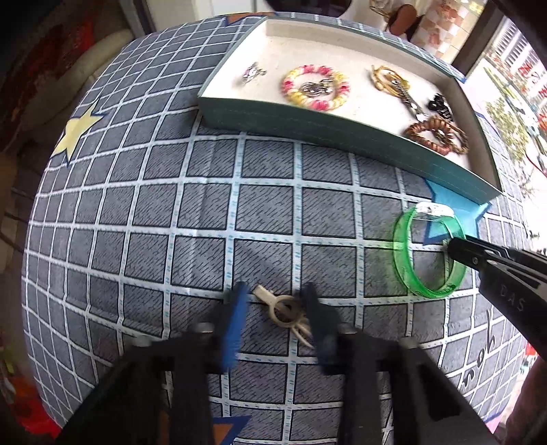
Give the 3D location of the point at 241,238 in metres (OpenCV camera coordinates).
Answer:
(-0.023, 0.003, 0.139)

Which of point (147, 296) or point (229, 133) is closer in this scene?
point (147, 296)

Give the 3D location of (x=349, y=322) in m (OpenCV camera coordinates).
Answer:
(0.049, 0.059, 0.127)

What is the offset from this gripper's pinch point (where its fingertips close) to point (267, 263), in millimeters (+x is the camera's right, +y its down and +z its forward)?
(-5, -16, 5)

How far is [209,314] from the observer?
127mm

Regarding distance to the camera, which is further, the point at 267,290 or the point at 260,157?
the point at 260,157

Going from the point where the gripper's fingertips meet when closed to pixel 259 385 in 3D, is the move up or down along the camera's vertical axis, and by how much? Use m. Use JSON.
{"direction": "down", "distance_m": 0.068}

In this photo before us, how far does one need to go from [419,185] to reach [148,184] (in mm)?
232

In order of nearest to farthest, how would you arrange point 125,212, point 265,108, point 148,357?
point 148,357 → point 265,108 → point 125,212

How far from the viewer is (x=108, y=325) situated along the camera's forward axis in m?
0.122

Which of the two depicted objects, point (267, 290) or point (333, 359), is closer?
point (333, 359)

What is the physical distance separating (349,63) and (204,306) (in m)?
0.299

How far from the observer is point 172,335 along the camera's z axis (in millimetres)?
123

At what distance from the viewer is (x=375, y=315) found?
127 millimetres

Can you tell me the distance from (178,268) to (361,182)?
148mm

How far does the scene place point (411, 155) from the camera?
125 millimetres

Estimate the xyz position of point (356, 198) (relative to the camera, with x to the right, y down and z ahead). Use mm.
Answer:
(59, -26, 146)

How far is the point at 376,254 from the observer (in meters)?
0.137

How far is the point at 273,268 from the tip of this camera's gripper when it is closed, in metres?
0.013

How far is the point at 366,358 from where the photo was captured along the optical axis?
62 millimetres

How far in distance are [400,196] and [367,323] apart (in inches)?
3.98

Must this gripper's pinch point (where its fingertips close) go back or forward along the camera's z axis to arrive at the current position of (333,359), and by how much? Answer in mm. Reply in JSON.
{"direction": "back", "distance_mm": 61}

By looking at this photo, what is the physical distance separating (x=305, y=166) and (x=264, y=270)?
82 mm

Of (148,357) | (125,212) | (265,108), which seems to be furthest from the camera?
(125,212)

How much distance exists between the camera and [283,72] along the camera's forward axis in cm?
17.6

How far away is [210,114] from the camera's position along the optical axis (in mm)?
137

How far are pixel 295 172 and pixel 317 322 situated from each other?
0.345 feet
